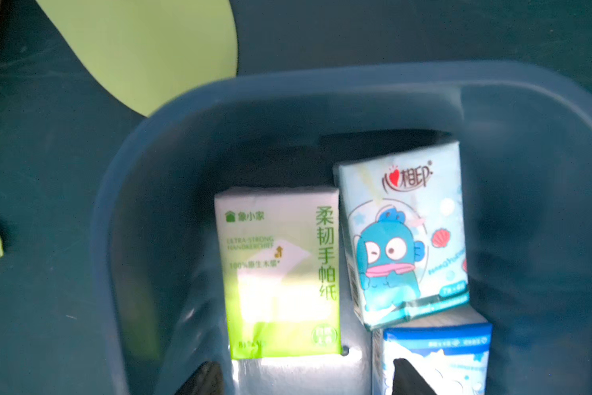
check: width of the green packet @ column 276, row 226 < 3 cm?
No.
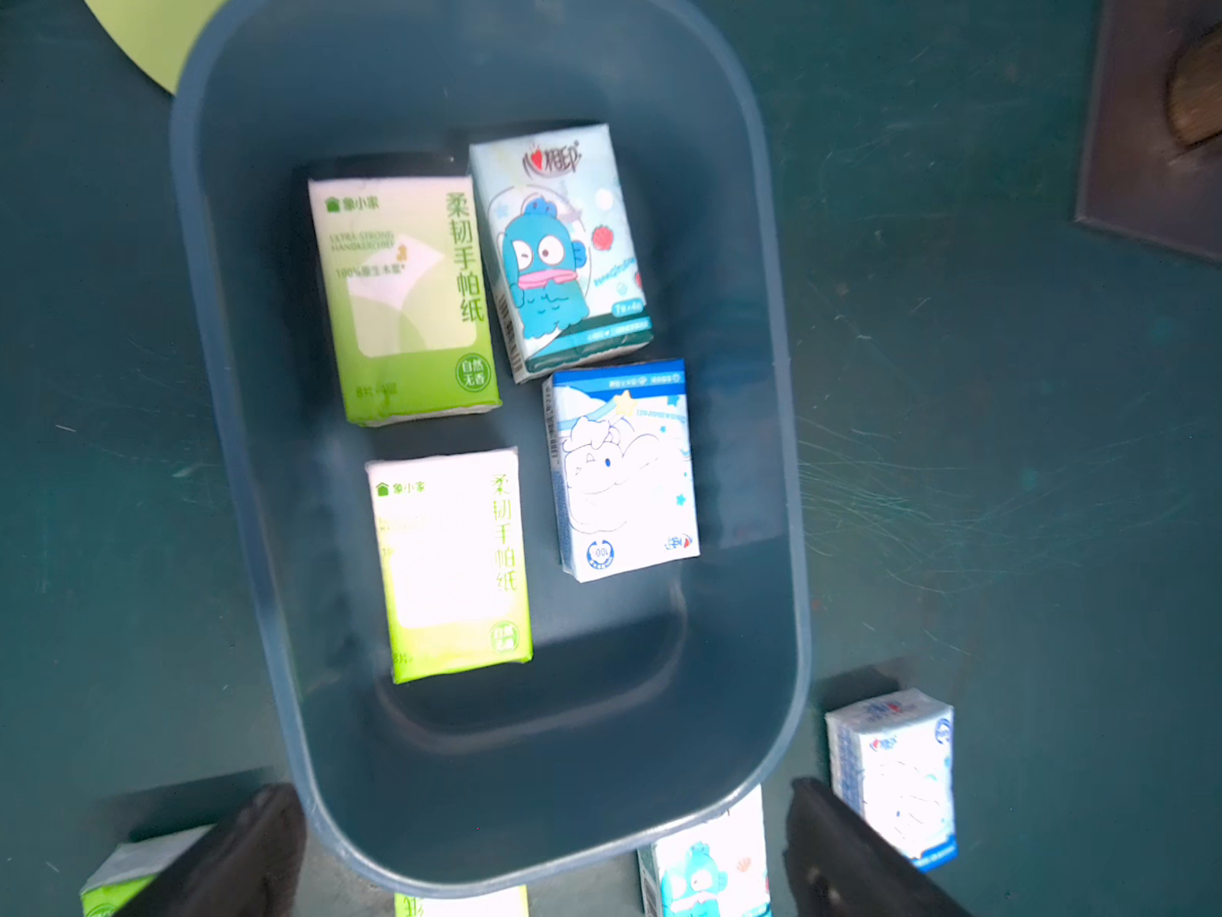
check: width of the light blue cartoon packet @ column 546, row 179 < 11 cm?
Yes.
